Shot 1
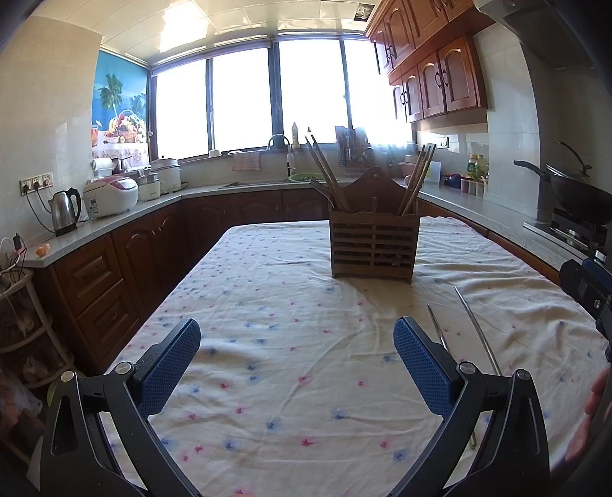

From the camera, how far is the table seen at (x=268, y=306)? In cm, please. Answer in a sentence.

From the lens, the table seen at (x=268, y=306) is about 33.2 centimetres away.

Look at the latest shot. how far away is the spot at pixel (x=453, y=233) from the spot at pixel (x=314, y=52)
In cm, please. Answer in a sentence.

The distance separating the spot at pixel (x=314, y=52) and the spot at pixel (x=453, y=233) is roughly 217.7 centimetres.

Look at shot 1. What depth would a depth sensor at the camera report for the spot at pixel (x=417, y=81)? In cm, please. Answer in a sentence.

Along the camera's viewing axis, the spot at pixel (x=417, y=81) is 116.4 centimetres out.

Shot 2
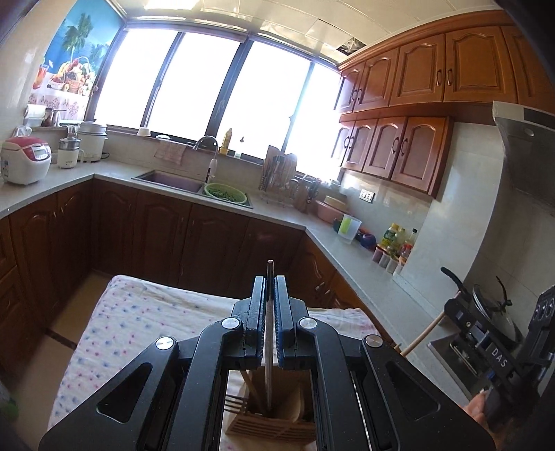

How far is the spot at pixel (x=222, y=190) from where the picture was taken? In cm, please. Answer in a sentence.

Judging by eye, the spot at pixel (x=222, y=190) is 144.9 centimetres from the camera.

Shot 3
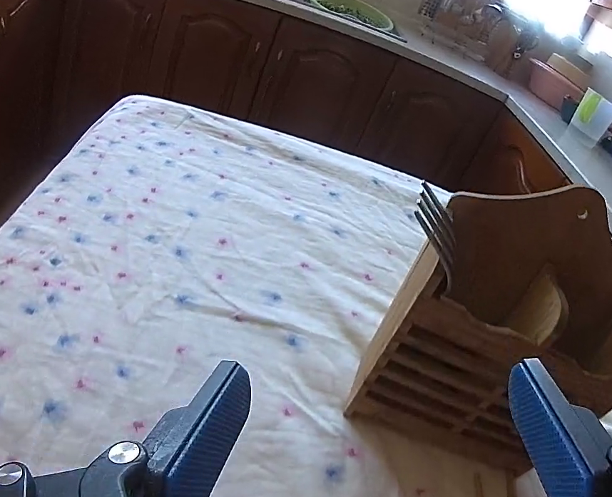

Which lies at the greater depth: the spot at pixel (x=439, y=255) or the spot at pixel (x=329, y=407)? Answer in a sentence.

Given the spot at pixel (x=439, y=255) and the spot at pixel (x=329, y=407), the farther one from the lens is the spot at pixel (x=329, y=407).

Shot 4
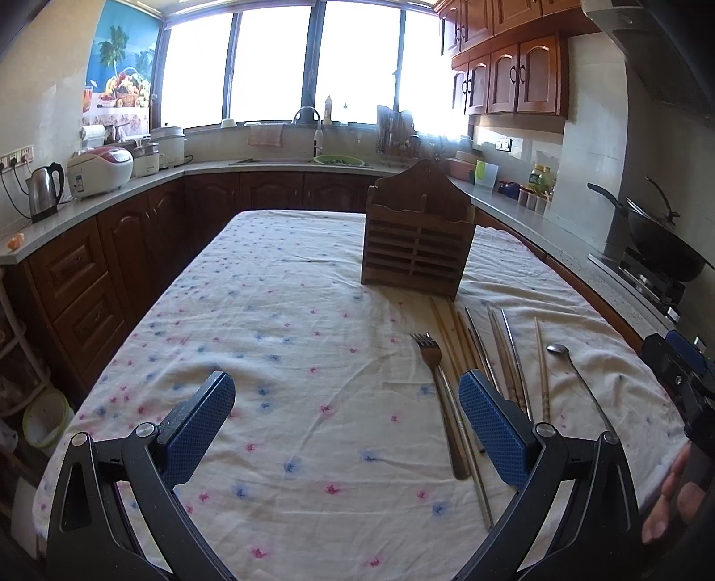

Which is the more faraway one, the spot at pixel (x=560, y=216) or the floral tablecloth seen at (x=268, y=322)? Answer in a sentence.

Of the two, the spot at pixel (x=560, y=216) and the floral tablecloth seen at (x=268, y=322), the farther is the spot at pixel (x=560, y=216).

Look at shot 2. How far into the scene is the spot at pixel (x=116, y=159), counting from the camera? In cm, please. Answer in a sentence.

The distance between the camera and the spot at pixel (x=116, y=159) comes out to 144.3 centimetres.

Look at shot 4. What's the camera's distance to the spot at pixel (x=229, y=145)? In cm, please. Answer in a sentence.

Looking through the camera, the spot at pixel (x=229, y=145) is about 168.1 centimetres away.

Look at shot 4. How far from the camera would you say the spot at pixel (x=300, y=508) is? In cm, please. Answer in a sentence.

The depth of the spot at pixel (x=300, y=508) is 13.8 centimetres.

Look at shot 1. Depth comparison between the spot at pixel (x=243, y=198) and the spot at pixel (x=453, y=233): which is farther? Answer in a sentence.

Looking at the spot at pixel (x=243, y=198) and the spot at pixel (x=453, y=233), the one further back is the spot at pixel (x=243, y=198).

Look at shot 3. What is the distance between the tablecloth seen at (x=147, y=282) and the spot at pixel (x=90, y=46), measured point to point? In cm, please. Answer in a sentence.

distance from the tablecloth seen at (x=147, y=282) to the spot at pixel (x=90, y=46) is roughly 124.3 centimetres

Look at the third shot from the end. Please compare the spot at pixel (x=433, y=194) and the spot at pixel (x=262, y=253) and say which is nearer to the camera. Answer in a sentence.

Between the spot at pixel (x=433, y=194) and the spot at pixel (x=262, y=253), the one more in the foreground is the spot at pixel (x=433, y=194).

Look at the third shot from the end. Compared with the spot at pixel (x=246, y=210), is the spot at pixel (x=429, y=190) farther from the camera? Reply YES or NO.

NO

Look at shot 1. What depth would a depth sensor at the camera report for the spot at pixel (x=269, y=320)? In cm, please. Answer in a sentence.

In camera coordinates, the spot at pixel (x=269, y=320) has a depth of 30.3 centimetres.

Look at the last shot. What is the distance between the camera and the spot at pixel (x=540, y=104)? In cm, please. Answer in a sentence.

The distance between the lens and the spot at pixel (x=540, y=104) is 73.5 centimetres.

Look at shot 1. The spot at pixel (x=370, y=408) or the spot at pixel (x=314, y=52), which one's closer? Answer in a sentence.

The nearer to the camera, of the spot at pixel (x=314, y=52) and the spot at pixel (x=370, y=408), is the spot at pixel (x=370, y=408).

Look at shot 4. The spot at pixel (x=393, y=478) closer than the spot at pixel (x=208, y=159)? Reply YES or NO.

YES

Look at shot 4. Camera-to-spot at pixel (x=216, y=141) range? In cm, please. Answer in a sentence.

The distance between the camera and the spot at pixel (x=216, y=141) comes out to 166.1 centimetres.

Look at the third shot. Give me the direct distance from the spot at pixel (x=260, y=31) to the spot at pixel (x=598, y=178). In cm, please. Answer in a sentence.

A straight line from the spot at pixel (x=260, y=31) to the spot at pixel (x=598, y=178) would be 97.0 centimetres long.

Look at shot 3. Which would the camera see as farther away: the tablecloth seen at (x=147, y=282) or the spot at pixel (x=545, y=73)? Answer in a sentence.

Of the tablecloth seen at (x=147, y=282) and the spot at pixel (x=545, y=73), the more remote from the camera is the spot at pixel (x=545, y=73).

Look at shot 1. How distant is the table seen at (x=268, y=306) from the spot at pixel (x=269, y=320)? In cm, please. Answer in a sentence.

The real-world distance between the spot at pixel (x=269, y=320) and the table seen at (x=268, y=306) is approximately 3.1 centimetres.

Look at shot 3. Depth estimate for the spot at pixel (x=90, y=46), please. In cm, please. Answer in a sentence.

From the lens, the spot at pixel (x=90, y=46) is about 117.9 centimetres away.

